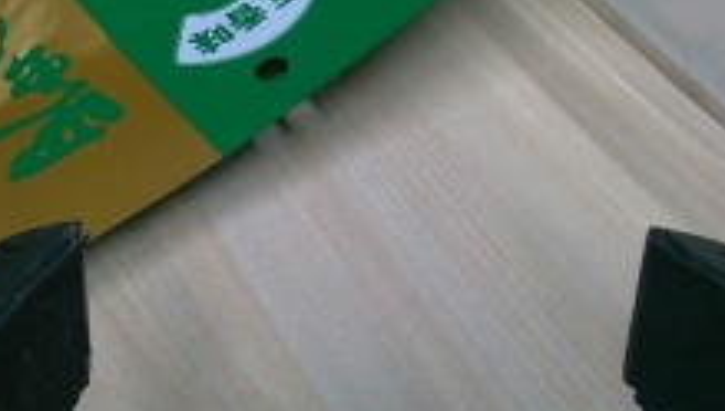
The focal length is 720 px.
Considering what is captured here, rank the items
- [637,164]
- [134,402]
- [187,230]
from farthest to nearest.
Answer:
1. [637,164]
2. [187,230]
3. [134,402]

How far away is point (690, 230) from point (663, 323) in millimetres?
81

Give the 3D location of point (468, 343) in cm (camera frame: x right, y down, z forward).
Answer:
(2.1, 2.7, 14.6)

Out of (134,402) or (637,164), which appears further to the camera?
(637,164)

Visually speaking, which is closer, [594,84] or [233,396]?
[233,396]

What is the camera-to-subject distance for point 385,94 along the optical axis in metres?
0.179

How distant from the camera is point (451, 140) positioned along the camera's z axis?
0.566 ft

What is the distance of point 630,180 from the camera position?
17.2 cm

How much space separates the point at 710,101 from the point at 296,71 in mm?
102

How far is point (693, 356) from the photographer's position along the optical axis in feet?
0.288

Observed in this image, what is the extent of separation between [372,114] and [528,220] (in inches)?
1.73

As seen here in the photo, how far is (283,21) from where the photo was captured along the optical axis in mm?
176

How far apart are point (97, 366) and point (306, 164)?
6.3cm

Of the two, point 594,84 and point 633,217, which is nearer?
point 633,217

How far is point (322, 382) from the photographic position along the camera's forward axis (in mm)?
138

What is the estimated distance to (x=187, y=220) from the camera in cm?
15.4

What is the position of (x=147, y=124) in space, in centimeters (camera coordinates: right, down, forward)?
(-4.9, -1.8, 15.9)

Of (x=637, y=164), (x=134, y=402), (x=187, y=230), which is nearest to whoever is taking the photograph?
(x=134, y=402)

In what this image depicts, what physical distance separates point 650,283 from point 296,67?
0.100m

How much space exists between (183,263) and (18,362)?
0.259 feet

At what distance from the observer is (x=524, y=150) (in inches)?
6.81

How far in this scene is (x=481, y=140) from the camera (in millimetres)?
173

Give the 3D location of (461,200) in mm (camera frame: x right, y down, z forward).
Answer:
(22, -1, 164)
